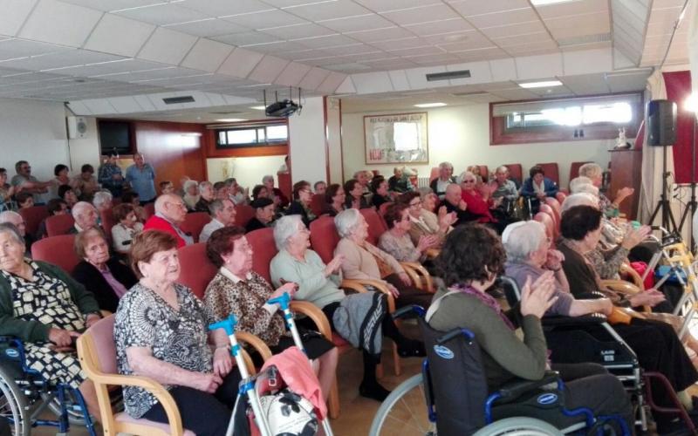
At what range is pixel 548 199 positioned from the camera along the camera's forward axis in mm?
5711

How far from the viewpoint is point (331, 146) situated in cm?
851

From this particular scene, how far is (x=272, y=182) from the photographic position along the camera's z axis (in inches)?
341

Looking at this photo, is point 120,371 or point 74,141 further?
point 74,141

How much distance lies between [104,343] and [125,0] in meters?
2.80

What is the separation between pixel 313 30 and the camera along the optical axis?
514 cm

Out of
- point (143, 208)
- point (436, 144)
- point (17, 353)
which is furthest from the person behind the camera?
point (436, 144)

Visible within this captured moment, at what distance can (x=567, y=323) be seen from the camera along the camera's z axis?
2482 millimetres

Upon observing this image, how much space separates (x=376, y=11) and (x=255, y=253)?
2.37 m

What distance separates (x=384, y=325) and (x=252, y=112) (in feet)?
26.9

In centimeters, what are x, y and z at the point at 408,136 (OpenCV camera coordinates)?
(129, -176, 1222)

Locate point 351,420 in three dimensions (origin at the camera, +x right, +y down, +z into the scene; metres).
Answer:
(0.01, 1.06, 2.96)

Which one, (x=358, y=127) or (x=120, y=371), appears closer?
(x=120, y=371)

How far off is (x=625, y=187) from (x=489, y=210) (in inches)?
79.8

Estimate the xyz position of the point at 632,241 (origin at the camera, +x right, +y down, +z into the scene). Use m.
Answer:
(1.77, 0.15, 3.52)

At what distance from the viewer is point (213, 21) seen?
4.67 meters

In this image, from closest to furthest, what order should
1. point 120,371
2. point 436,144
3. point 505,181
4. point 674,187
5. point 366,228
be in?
point 120,371 < point 366,228 < point 674,187 < point 505,181 < point 436,144

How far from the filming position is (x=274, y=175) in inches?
528

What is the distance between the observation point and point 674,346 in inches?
101

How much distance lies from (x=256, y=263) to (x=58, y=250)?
3.80 feet

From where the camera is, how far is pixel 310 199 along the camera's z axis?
627 centimetres

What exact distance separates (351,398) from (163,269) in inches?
58.5

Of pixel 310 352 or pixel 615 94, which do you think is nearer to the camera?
pixel 310 352
